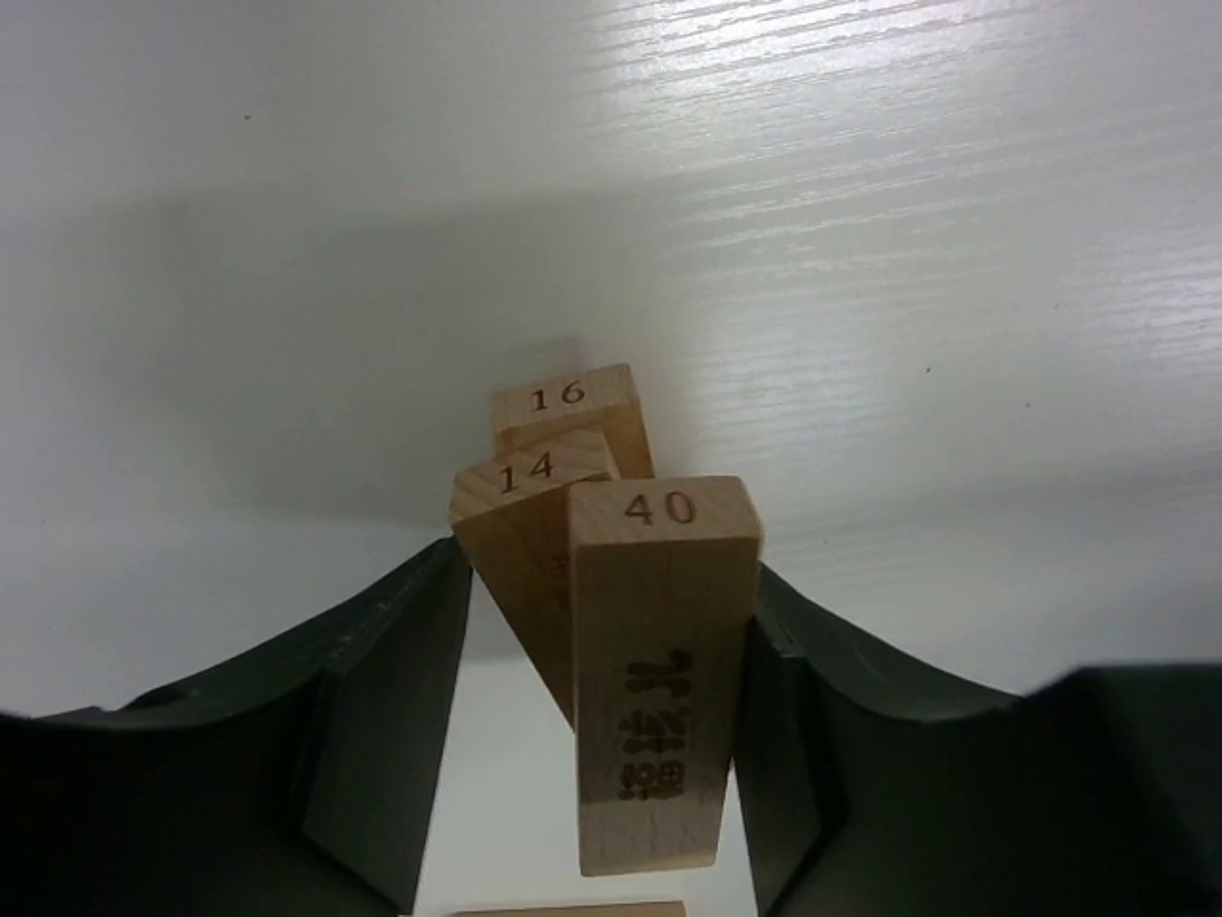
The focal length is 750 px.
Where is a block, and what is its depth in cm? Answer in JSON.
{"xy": [663, 553], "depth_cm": 9.4}
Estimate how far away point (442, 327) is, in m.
0.14
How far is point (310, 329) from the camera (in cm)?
13.3
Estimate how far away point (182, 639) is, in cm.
16.6
